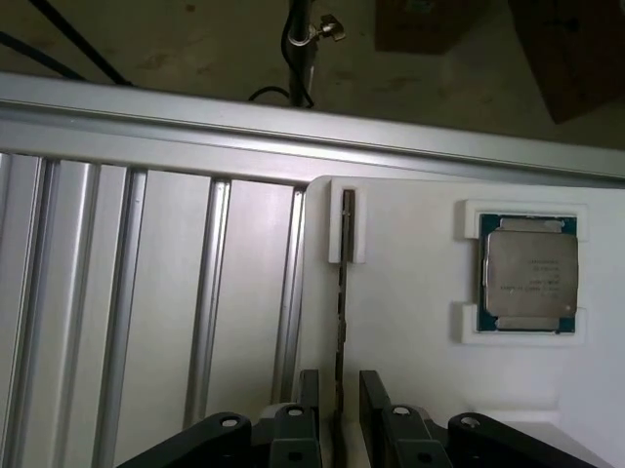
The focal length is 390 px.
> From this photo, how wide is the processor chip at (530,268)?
0.044 metres.
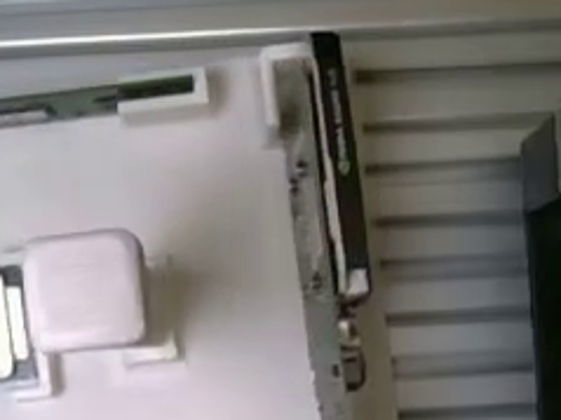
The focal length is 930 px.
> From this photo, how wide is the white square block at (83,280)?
0.029 metres.
